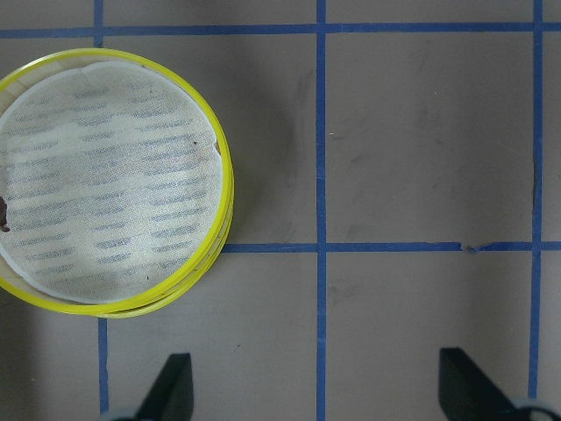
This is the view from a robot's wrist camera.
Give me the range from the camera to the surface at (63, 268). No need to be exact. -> 34 centimetres
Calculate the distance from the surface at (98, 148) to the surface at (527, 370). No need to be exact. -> 50 centimetres
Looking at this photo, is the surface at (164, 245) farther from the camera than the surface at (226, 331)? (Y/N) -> N
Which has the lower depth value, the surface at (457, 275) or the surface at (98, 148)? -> The surface at (98, 148)
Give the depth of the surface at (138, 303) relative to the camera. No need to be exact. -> 32 centimetres
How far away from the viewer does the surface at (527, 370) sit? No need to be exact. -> 45 centimetres
